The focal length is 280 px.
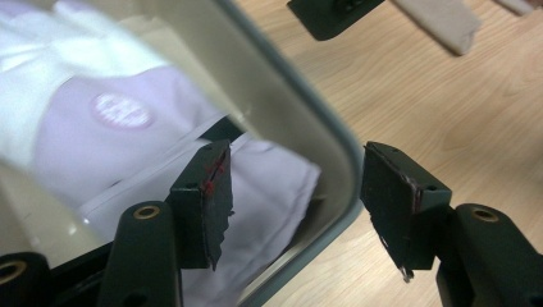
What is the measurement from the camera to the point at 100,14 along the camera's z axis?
19.3 cm

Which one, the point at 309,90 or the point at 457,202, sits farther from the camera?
the point at 457,202

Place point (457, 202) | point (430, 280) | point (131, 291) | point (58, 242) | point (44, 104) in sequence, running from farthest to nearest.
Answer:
1. point (457, 202)
2. point (430, 280)
3. point (58, 242)
4. point (44, 104)
5. point (131, 291)

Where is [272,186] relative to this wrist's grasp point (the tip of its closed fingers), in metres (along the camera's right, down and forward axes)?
(-0.009, 0.011, 0.044)

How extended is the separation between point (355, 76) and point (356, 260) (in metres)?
0.184

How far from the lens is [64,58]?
0.511 feet

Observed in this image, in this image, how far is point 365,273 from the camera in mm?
216

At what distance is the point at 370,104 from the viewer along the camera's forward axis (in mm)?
282

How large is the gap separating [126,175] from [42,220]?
103 mm

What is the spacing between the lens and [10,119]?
0.446 feet

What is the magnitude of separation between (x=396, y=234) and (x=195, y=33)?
228mm

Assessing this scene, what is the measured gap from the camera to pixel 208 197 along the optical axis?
0.073m

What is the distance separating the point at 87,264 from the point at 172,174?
79mm

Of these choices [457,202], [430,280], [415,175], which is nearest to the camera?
[415,175]

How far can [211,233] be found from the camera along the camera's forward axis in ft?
0.248

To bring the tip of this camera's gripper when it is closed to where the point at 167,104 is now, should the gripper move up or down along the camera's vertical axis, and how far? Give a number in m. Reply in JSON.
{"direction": "up", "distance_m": 0.038}

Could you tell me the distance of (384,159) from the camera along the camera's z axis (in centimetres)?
8.7

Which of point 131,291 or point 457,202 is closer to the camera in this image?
point 131,291

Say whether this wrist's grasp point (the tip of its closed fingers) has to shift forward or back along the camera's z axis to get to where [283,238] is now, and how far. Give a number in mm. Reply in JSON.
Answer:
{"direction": "forward", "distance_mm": 32}

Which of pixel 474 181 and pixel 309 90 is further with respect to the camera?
pixel 474 181

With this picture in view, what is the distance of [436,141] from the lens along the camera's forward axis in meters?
0.279

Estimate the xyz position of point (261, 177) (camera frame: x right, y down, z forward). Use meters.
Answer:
(-0.006, 0.013, 0.159)

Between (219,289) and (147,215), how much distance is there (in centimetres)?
8.5

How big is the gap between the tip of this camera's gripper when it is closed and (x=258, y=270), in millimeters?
59

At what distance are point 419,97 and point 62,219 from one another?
0.338 meters

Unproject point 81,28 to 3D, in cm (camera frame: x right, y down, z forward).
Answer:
(-12.0, -7.9, 17.4)

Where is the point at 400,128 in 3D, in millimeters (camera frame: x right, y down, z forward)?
(129, -25, 278)
